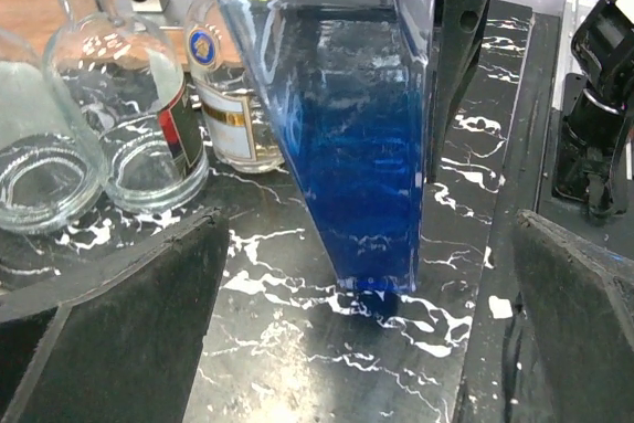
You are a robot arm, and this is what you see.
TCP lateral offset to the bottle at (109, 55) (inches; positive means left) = 7.1
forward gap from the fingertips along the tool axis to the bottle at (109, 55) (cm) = 18.2
